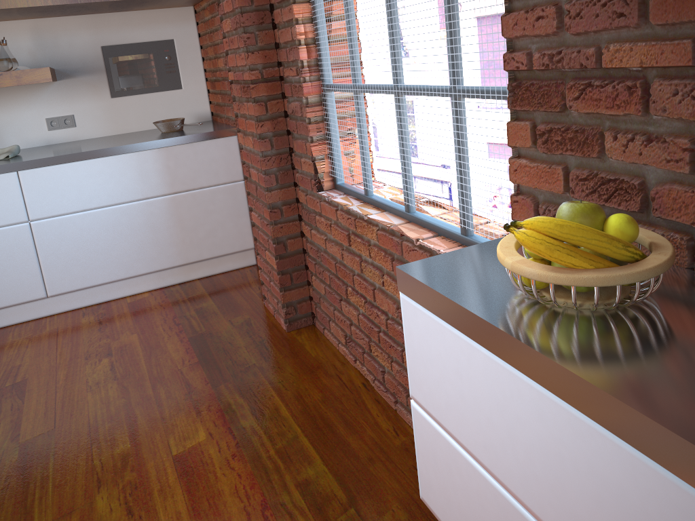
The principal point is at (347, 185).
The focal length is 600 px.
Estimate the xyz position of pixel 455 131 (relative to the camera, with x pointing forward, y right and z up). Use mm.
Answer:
(1505, 273, 137)

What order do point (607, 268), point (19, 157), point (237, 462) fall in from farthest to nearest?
point (19, 157)
point (237, 462)
point (607, 268)

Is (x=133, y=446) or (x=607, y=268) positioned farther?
(x=133, y=446)

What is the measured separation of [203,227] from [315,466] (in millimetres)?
1950

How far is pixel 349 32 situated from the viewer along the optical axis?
6.49 feet

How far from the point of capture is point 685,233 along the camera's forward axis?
35.7 inches

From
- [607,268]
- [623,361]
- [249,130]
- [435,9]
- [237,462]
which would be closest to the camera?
[623,361]

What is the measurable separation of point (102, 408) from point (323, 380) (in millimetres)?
863

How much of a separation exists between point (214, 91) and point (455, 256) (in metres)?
3.22

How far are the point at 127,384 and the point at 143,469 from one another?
597 millimetres

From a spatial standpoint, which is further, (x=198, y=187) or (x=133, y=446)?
(x=198, y=187)

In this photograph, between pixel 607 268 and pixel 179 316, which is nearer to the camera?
pixel 607 268

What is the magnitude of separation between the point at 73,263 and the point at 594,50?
306 centimetres

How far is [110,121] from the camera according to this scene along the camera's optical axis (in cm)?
390

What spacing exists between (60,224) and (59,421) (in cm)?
127

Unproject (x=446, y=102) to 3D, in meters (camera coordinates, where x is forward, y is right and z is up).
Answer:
(6.69, 1.11, 0.93)

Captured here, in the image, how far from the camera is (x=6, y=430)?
2241 millimetres

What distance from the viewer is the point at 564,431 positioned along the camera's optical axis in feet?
2.31

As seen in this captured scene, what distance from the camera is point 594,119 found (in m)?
1.03

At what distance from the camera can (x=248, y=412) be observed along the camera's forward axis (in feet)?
7.15

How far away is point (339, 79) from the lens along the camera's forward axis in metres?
2.37

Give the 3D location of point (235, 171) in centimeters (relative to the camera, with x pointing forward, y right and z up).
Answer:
(356, -67, 8)

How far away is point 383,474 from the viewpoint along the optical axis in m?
1.78
